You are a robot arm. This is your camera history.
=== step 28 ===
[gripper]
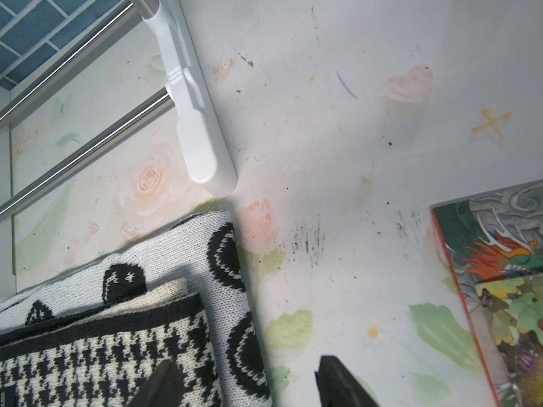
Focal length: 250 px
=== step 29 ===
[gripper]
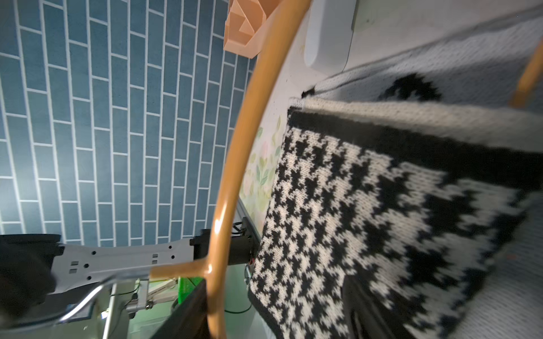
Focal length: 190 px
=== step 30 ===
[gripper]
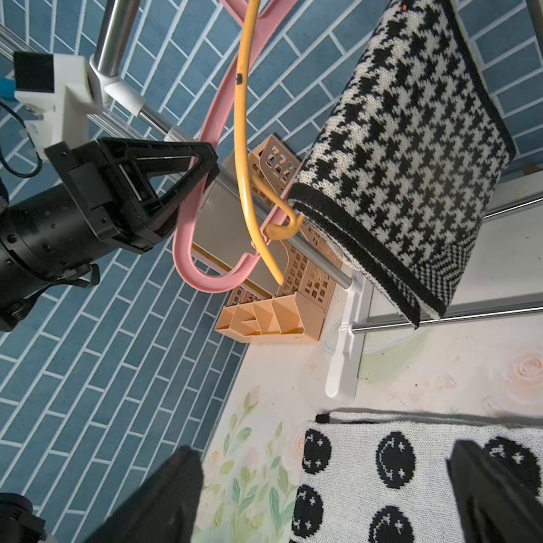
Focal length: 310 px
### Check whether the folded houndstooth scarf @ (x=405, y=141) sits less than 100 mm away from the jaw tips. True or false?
False.

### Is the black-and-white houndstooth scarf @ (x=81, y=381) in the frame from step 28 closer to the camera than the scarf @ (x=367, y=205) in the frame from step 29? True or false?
False.

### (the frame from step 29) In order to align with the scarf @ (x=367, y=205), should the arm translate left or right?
Right.

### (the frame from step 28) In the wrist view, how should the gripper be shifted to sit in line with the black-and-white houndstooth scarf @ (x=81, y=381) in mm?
Left: 150 mm, down: 141 mm.

